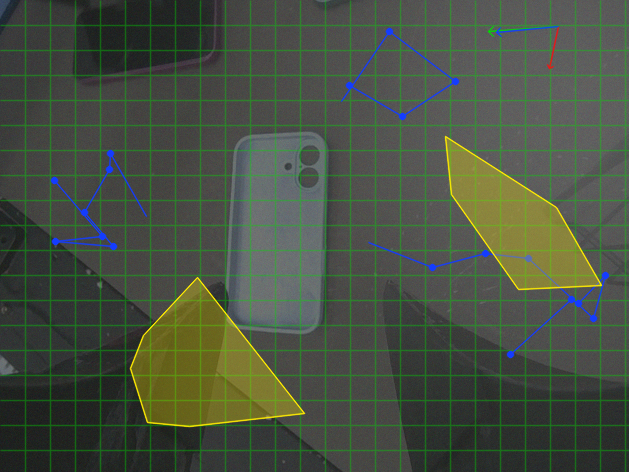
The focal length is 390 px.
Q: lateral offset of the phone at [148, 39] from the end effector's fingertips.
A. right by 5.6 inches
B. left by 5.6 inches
B
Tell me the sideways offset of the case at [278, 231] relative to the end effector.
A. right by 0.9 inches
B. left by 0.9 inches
B
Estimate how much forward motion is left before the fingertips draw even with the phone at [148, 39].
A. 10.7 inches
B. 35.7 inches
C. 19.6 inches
A
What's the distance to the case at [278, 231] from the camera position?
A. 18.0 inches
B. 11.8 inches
B
